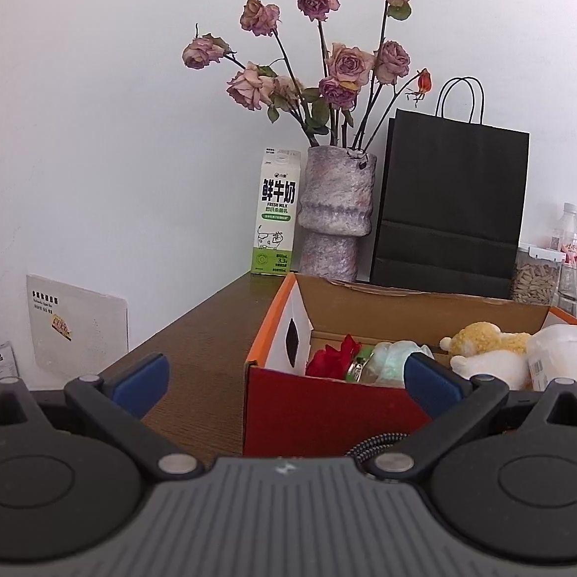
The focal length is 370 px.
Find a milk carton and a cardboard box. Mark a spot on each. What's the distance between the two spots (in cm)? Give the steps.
Milk carton: at (275, 227), depth ≈ 66.5 cm
Cardboard box: at (294, 414), depth ≈ 18.1 cm
Difference across the image ≈ 14.8 cm
Depth difference = 66.5 - 18.1 = 48.4 cm
Straight-line distance = sqrt(difference across the image^2 + depth difference^2) = sqrt(14.8^2 + 48.4^2) = 50.6 cm
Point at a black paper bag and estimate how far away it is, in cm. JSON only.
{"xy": [448, 227], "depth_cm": 58.6}
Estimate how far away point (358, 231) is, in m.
0.62
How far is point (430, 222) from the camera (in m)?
0.59
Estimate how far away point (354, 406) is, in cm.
17.5
